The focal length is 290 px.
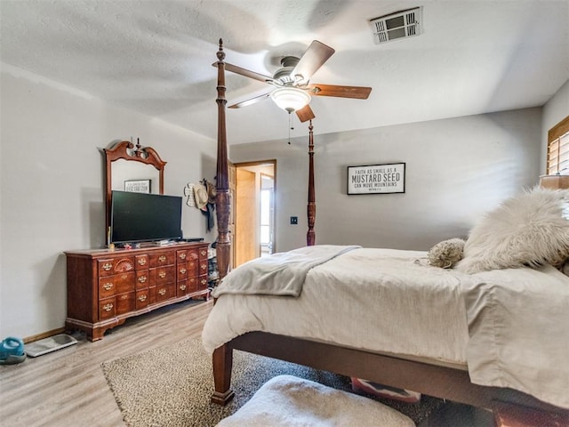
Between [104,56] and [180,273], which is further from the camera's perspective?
[180,273]

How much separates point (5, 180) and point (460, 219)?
4.82m

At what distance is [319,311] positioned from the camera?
4.65ft

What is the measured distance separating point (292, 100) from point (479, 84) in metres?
1.92

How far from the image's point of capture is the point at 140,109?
350cm

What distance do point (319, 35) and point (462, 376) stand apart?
2183 mm

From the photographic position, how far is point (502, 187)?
137 inches

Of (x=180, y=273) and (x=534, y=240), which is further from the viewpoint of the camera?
(x=180, y=273)

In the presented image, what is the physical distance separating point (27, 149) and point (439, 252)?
3.48 m

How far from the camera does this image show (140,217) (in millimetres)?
3359

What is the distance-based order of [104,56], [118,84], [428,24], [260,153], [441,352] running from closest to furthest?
[441,352]
[428,24]
[104,56]
[118,84]
[260,153]

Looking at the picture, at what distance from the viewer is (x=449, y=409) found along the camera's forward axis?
1680mm

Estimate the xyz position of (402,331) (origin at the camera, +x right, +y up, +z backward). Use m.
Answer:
(0.52, -0.52, -1.26)

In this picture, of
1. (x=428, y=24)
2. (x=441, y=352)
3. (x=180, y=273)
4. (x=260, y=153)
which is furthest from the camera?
(x=260, y=153)

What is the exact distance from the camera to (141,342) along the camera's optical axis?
8.54 ft

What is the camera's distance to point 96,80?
275cm

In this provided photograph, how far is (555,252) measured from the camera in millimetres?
1266

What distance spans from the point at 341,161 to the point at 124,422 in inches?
150

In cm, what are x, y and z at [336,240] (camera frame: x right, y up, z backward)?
(79, -41, -434)

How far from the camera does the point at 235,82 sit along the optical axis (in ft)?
9.04

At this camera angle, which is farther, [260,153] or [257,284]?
[260,153]

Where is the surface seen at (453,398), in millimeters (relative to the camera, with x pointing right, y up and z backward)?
(730, -799, -1237)

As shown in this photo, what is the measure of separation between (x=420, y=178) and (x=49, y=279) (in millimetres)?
4395
